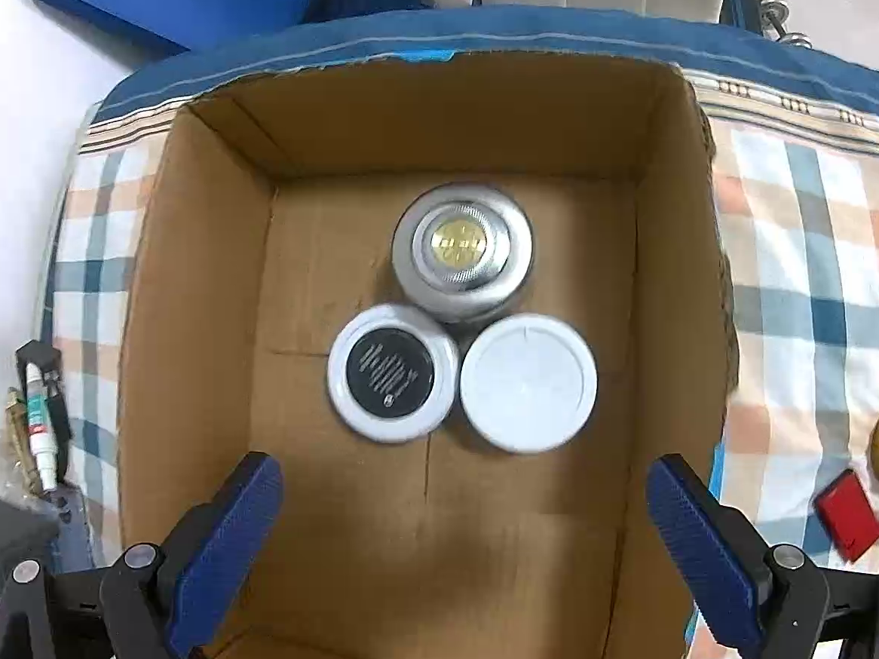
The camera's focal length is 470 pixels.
When the silver tin and the cardboard box are compared by camera distance, the farther is the cardboard box.
The span of the black label from edge to edge is 2 in.
The silver tin is approximately 3 in in width.
